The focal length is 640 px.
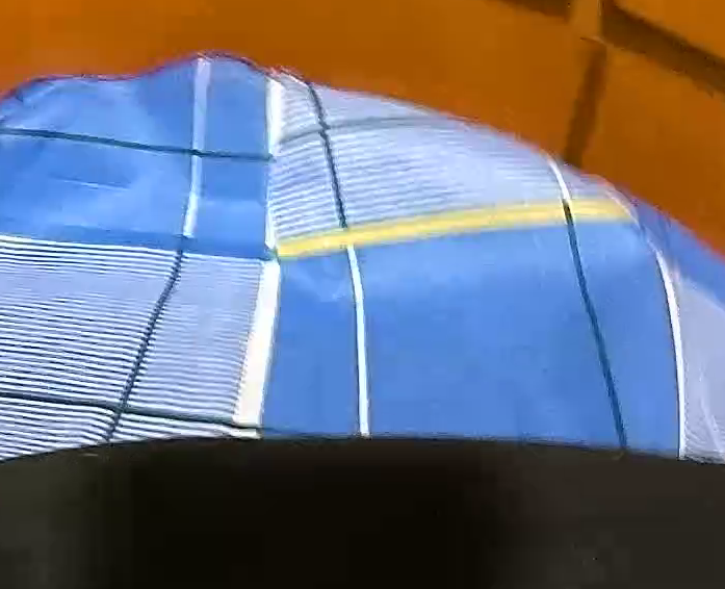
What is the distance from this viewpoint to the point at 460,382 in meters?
0.264

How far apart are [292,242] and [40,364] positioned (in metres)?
0.127

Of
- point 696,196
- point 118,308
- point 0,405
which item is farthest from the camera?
point 696,196

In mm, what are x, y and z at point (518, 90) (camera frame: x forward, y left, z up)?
(332, -88, 113)

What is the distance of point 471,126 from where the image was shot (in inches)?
12.73

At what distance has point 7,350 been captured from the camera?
22.3 centimetres

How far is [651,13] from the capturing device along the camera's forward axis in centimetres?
32.1

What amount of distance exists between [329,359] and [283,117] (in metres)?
0.126

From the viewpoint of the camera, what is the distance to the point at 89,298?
0.853 ft

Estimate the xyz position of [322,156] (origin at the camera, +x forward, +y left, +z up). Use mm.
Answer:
(302, 17, 66)

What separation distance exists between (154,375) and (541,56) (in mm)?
261

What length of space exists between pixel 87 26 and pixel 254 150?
10.9cm

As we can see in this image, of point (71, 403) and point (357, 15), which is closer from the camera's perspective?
point (71, 403)

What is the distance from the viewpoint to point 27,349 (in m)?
0.226

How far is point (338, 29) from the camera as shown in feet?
1.015

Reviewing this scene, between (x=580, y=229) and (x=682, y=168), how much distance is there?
0.128 metres

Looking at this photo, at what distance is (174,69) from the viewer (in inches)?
11.47

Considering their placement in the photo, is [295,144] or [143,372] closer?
[143,372]

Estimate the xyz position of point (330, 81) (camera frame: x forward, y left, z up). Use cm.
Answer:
(31.8, 1.2, 11.0)

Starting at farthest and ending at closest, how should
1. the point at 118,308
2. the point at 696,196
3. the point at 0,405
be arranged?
the point at 696,196 → the point at 118,308 → the point at 0,405

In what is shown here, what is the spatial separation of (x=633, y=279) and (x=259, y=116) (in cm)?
19.4

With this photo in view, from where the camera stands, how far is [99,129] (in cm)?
29.3

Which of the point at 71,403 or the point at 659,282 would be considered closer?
the point at 71,403
